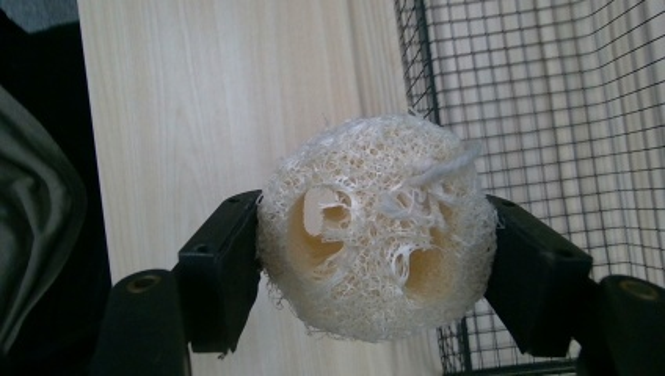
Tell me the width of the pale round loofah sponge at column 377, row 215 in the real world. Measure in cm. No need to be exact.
5

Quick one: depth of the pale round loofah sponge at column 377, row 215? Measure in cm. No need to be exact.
7

